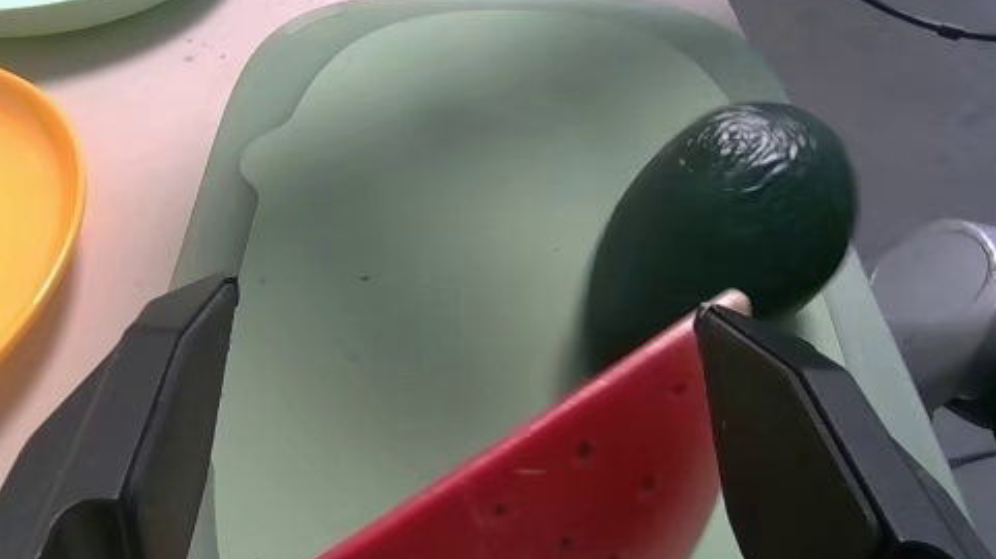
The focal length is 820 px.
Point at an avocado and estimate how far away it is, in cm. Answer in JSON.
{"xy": [744, 203], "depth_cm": 19.8}
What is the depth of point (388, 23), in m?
0.350
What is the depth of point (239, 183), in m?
0.287
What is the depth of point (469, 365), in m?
0.240
